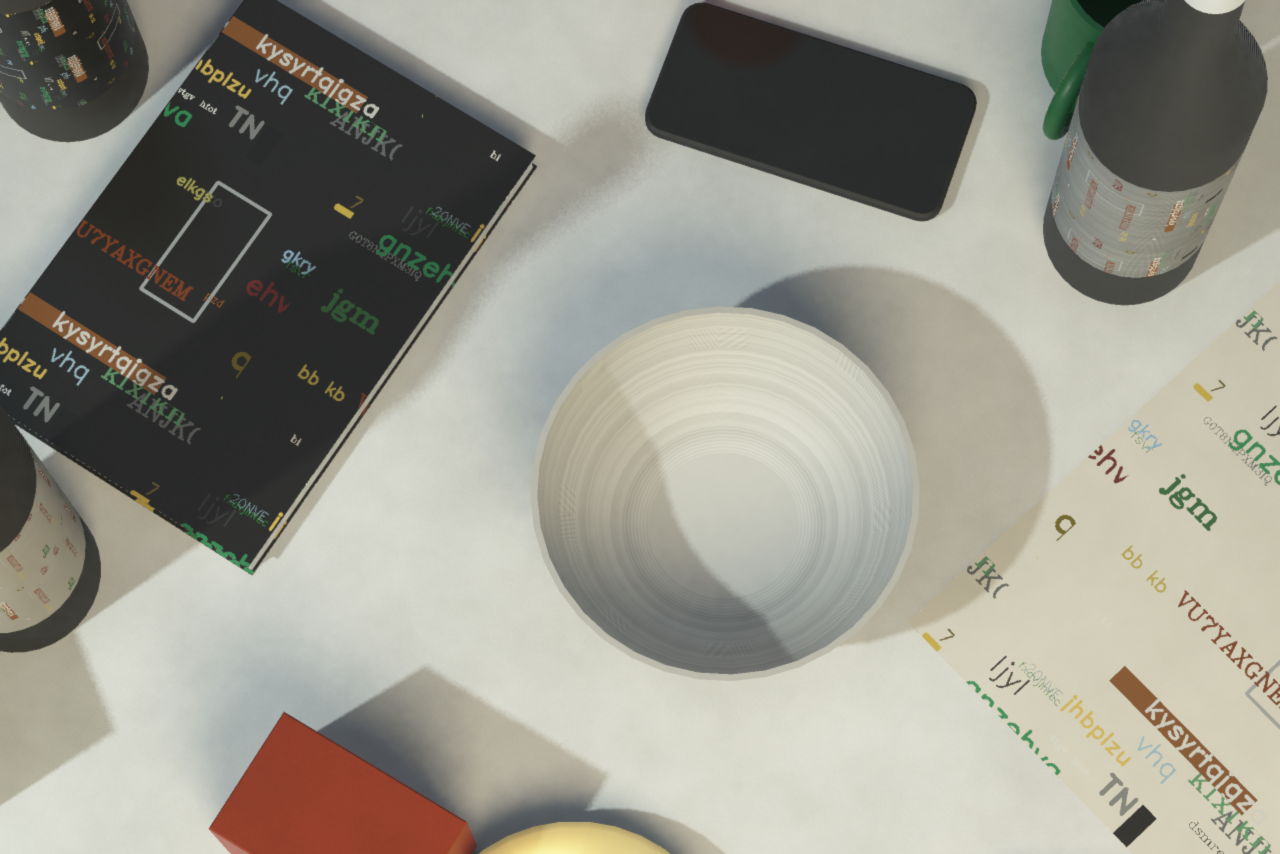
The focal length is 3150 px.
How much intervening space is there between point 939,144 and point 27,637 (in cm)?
49.1

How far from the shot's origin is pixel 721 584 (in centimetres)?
146.5

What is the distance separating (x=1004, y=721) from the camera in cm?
144.8

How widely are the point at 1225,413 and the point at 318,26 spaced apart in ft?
1.56

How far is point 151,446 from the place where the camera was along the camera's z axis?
1.48 meters

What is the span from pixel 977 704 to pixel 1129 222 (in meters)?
0.23

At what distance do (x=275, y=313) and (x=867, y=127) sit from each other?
11.76 inches

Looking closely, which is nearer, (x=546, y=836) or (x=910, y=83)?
(x=546, y=836)

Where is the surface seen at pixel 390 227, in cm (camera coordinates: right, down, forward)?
(-11.9, -9.5, 150.8)

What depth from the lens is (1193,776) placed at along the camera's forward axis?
1.44 m

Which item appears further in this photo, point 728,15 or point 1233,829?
point 728,15

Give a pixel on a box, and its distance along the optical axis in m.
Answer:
(330, 804), 1.376 m

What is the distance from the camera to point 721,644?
1444mm

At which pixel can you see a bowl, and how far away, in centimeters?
[725,493], 147.8 centimeters

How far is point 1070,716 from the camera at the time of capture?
1448mm

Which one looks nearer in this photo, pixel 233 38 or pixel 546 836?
pixel 546 836

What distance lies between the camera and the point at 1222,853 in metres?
1.43

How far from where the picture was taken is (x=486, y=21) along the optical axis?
1.55 meters

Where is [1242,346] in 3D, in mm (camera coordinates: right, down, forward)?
(286, -38, 1498)
